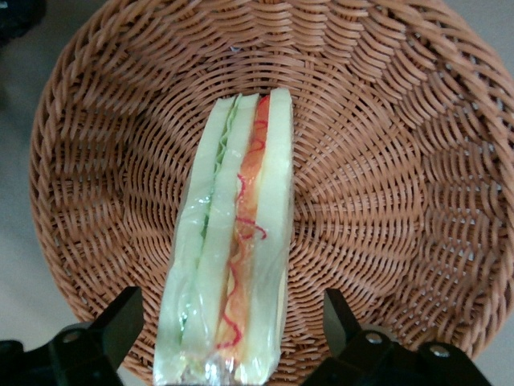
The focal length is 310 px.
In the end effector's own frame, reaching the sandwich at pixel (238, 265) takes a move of 0.3 centimeters to the right, 2.9 centimeters up and 2.9 centimeters back.
